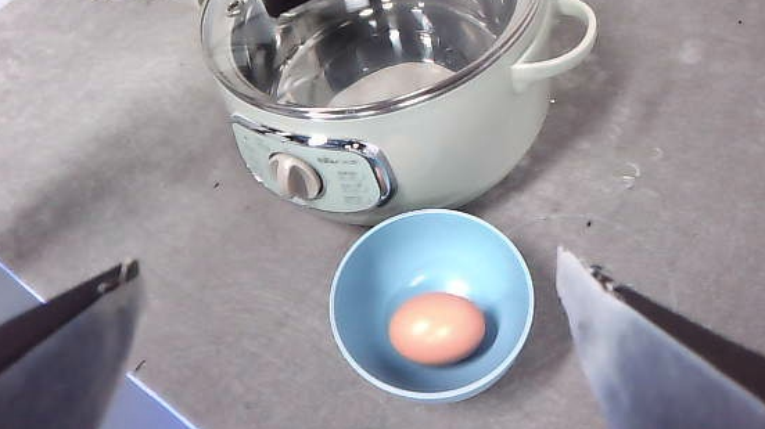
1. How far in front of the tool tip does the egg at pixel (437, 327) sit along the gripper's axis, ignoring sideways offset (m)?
Approximately 0.196 m.
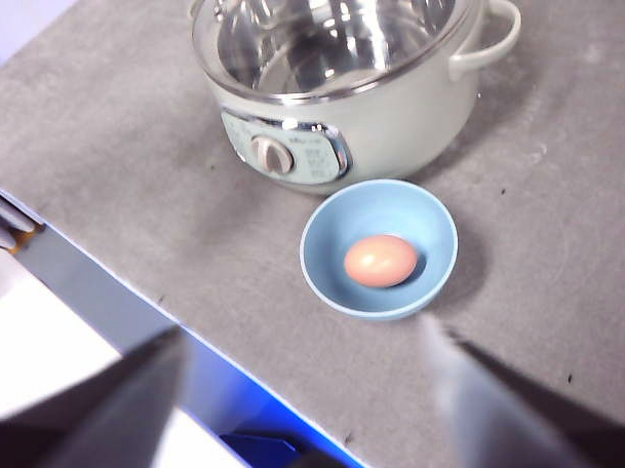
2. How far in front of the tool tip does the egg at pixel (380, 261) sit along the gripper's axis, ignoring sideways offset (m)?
Approximately 0.220 m.
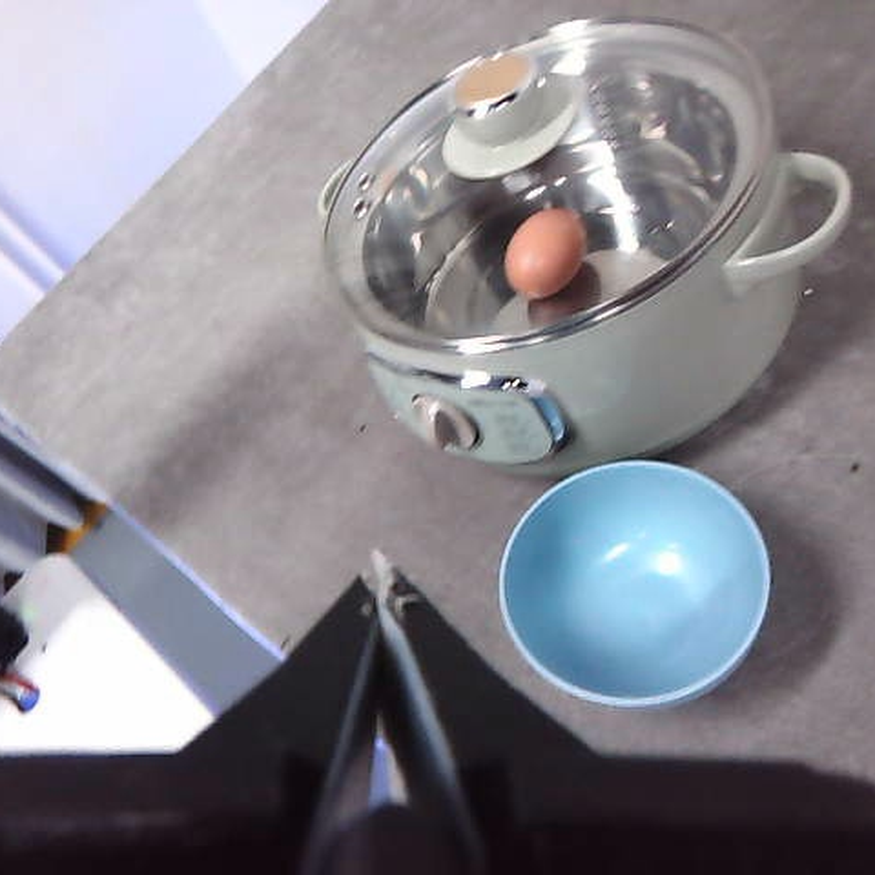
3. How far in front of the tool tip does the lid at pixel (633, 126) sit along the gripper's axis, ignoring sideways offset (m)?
Approximately 0.400 m.
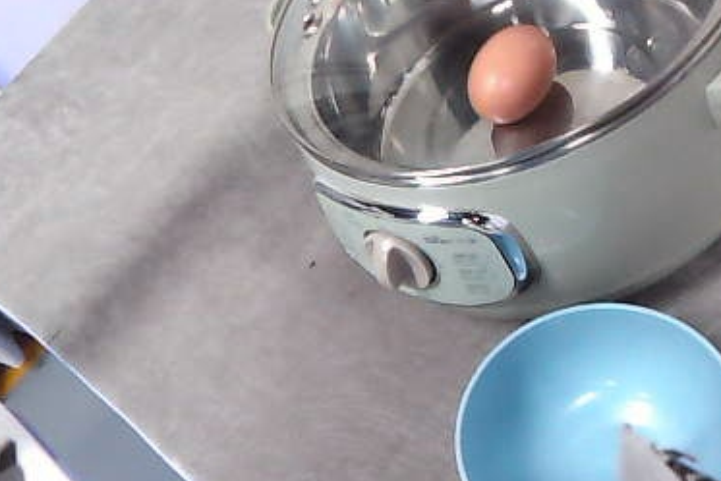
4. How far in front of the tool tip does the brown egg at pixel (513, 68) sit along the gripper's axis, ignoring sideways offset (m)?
Approximately 0.355 m.
